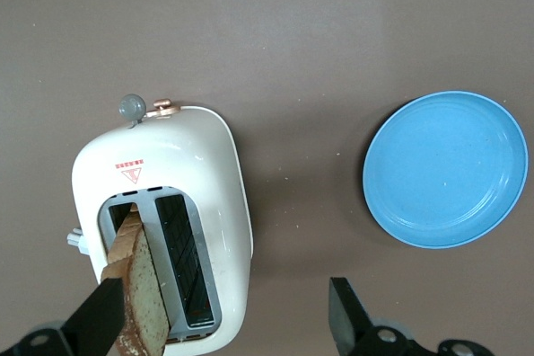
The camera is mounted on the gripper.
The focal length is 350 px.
For alignment with the toaster, would you move the gripper left or right?
left
Could you tell me the side and height adjustment to line the gripper up with the blue plate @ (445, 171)?
right 25.8 centimeters, up 1.5 centimeters
Give me the side offset to the bread slice, measured from the fingertips.
left 6.9 centimeters
How big a vertical shift, in the end effector's frame, aims the gripper at the bread slice?
down 8.3 centimeters
